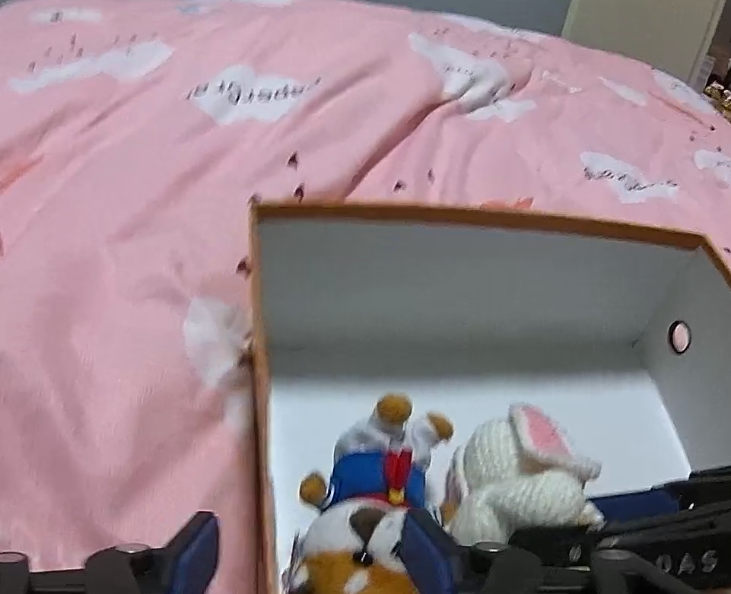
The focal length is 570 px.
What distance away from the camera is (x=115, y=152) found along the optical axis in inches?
18.15

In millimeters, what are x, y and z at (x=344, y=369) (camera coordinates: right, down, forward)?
(-13, 46, 362)

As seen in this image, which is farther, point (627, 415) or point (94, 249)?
point (627, 415)

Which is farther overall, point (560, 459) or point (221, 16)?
point (221, 16)

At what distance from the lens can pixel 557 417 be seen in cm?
36.2

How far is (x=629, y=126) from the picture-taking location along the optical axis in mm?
906

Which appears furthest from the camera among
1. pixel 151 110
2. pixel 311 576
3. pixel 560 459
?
pixel 151 110

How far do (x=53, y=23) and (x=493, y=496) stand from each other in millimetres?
1035

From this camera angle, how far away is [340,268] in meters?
0.323

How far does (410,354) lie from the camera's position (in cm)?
37.8

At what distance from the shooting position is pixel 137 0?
3.274 ft

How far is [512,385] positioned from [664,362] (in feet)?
0.419

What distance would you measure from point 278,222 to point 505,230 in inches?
5.03

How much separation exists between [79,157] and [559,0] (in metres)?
2.126

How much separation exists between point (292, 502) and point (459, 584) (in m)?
0.204

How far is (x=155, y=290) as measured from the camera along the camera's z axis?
0.319 m

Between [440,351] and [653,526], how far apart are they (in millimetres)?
226

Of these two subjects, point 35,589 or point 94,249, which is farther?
point 94,249

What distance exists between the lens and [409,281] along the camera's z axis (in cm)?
33.8

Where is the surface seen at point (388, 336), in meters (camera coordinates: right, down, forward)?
(0.015, 0.026, 0.372)

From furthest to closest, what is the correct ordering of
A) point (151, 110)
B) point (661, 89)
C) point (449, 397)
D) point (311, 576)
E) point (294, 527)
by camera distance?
1. point (661, 89)
2. point (151, 110)
3. point (449, 397)
4. point (294, 527)
5. point (311, 576)

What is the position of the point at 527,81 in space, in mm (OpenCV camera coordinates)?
(289, -388, 931)

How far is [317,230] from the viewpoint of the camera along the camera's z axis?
0.301 m
